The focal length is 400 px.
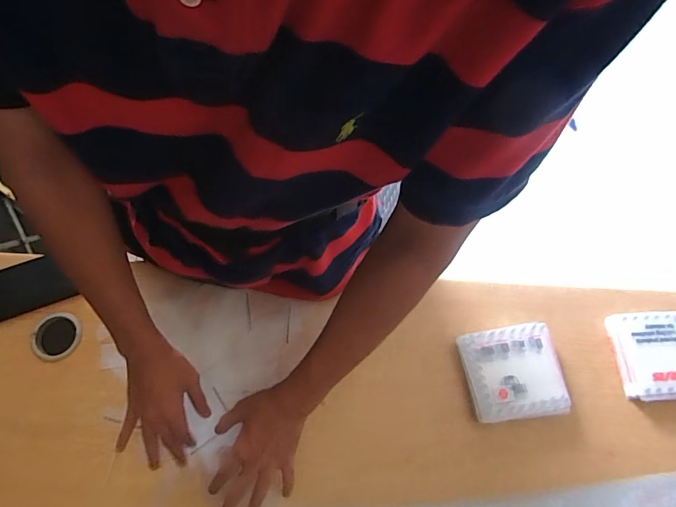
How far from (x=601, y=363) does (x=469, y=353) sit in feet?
0.669

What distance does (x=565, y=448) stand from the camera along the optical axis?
0.552 meters

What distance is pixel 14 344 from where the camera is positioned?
21.41 inches

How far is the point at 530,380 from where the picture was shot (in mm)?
568

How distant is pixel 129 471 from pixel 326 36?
55.6cm

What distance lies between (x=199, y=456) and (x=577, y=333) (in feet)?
1.863

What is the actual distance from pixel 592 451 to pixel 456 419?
0.593 feet

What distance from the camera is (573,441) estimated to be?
1.823ft

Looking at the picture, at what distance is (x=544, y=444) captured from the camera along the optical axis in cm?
55.2

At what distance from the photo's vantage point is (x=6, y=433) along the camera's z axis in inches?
19.76

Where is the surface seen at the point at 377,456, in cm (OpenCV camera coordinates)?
(5.1, 26.7, 52.9)

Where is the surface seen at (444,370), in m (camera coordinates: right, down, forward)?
(0.150, 0.167, 0.580)

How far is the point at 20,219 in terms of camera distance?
1.002 m

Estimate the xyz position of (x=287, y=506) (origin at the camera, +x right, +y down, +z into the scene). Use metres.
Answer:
(-0.064, 0.317, 0.497)

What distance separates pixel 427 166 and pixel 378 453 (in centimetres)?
41.4

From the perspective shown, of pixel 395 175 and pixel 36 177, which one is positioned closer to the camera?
pixel 395 175

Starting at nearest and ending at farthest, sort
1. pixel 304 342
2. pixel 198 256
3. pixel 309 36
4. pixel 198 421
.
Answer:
pixel 309 36 → pixel 198 256 → pixel 198 421 → pixel 304 342

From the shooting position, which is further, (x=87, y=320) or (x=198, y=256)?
(x=87, y=320)

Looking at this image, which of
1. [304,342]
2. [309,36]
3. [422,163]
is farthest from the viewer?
[304,342]

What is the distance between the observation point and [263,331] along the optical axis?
0.584 meters

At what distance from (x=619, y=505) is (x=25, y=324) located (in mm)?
843

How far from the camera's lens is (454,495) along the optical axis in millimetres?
517
